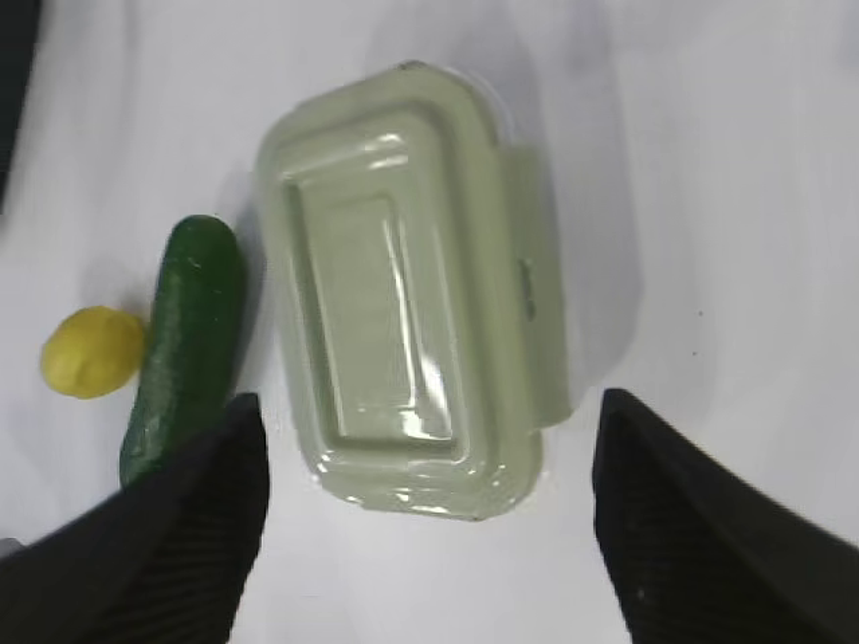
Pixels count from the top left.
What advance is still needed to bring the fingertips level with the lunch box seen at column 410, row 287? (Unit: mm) Estimated 100 mm.
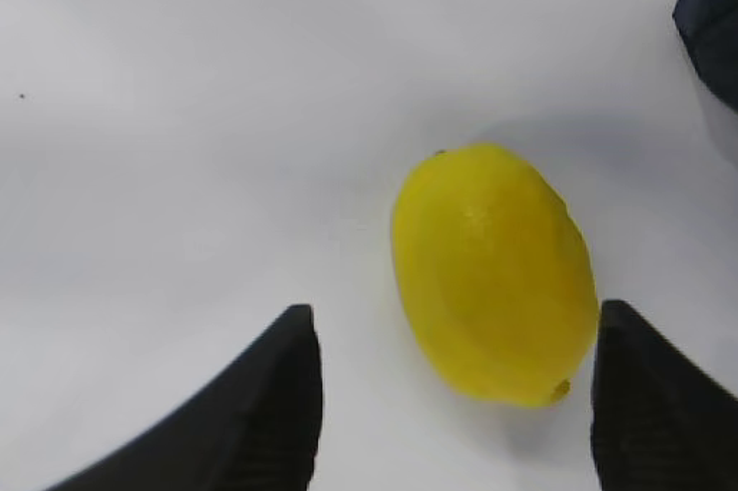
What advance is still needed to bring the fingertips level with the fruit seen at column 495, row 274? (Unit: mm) Estimated 46 mm.
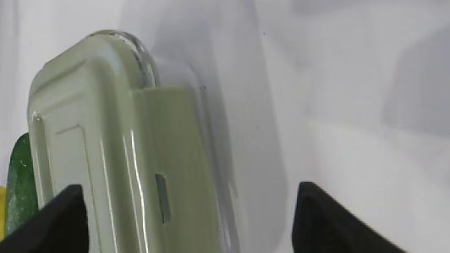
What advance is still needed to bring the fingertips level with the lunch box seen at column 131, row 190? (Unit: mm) Estimated 48 mm.
